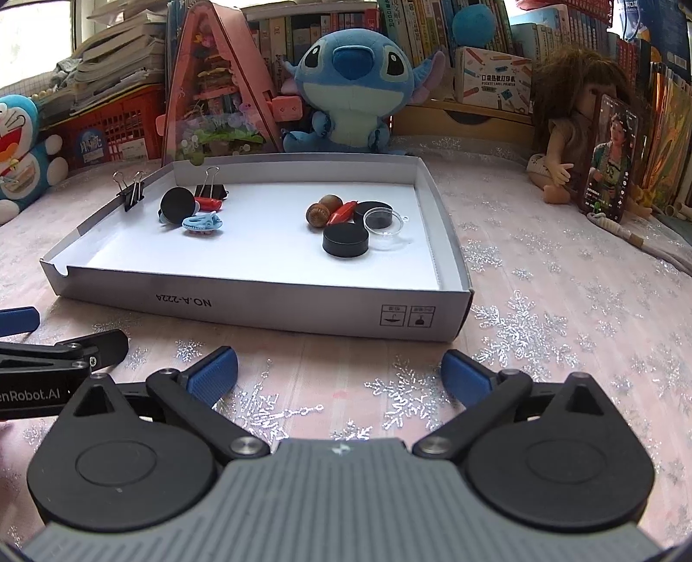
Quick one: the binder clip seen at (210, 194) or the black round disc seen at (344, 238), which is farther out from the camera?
I think the binder clip.
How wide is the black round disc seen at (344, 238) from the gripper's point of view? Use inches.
About 1.2 inches across.
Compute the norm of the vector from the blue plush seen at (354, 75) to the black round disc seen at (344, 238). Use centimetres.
Around 21.7 centimetres, point to point.
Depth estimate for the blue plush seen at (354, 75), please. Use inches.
It's roughly 12.3 inches from the lens.
